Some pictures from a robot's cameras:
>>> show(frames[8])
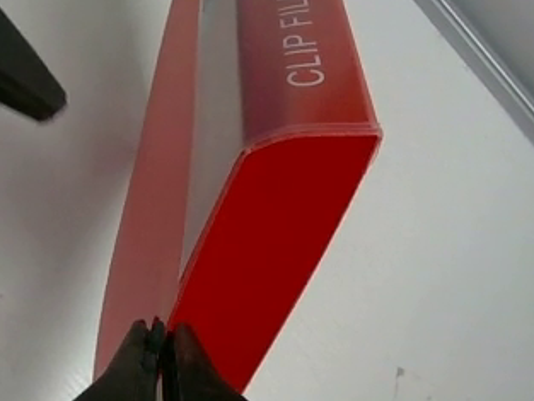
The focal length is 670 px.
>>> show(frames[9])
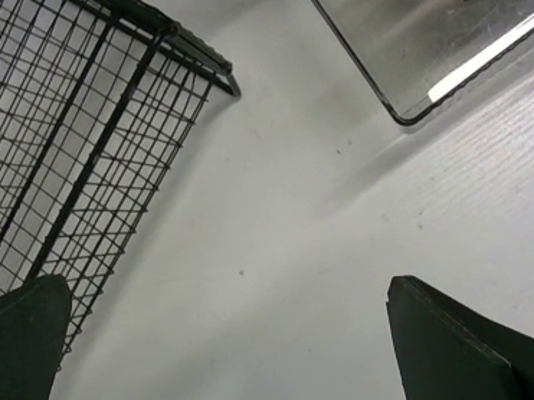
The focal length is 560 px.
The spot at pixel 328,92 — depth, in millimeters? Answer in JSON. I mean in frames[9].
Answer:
{"estimate_mm": 311}
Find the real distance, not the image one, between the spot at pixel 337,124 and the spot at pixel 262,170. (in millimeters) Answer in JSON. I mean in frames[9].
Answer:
{"estimate_mm": 49}
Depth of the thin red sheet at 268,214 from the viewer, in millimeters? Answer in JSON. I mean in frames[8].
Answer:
{"estimate_mm": 122}
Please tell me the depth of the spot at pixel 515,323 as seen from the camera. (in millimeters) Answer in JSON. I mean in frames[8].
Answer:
{"estimate_mm": 579}
